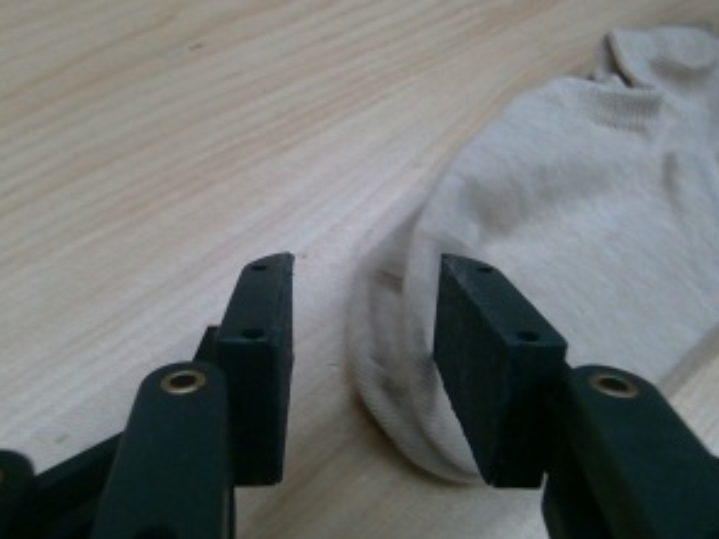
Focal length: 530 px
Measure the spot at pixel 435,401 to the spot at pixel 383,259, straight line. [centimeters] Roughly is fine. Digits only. 5
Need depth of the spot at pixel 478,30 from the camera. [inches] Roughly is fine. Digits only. 9
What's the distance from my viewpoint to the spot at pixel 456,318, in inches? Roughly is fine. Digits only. 4
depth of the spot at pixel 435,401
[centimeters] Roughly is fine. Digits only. 12
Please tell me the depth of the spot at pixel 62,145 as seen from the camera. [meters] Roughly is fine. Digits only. 0.16
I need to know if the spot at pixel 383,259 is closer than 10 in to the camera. yep
